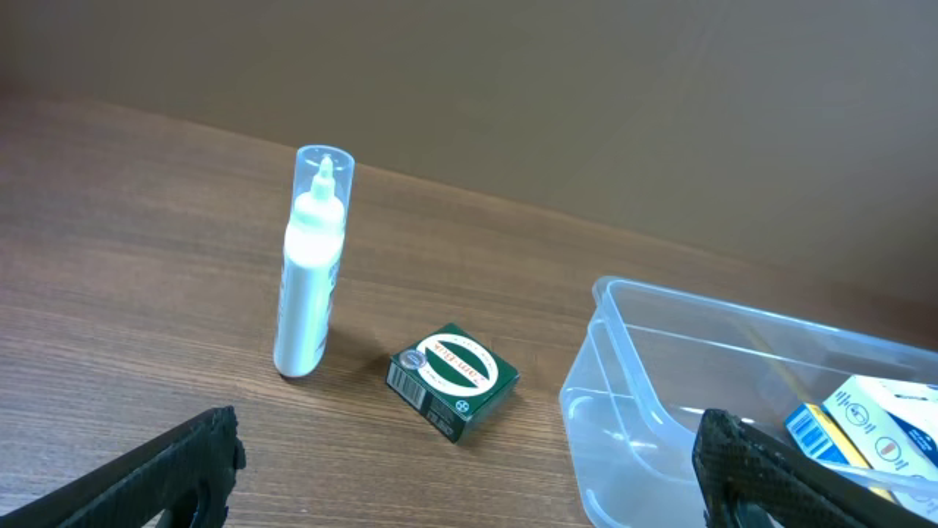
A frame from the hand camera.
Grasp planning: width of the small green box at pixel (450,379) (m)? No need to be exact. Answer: 0.06 m
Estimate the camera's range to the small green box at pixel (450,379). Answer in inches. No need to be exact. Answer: 12 in
